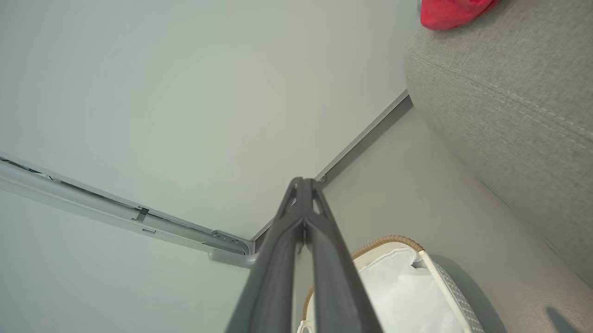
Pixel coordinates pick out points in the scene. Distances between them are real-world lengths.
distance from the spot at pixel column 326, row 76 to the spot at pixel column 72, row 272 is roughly 78.1 centimeters
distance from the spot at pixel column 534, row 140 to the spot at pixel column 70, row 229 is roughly 87.1 centimeters
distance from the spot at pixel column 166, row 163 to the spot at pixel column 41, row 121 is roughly 30.3 centimeters
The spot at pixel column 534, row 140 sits 16.3 centimeters from the camera.
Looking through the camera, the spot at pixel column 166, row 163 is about 68.4 centimeters away.
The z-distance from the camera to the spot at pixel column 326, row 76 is 59.5 centimeters.
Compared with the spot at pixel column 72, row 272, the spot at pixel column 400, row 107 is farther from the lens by 21.1 centimeters.
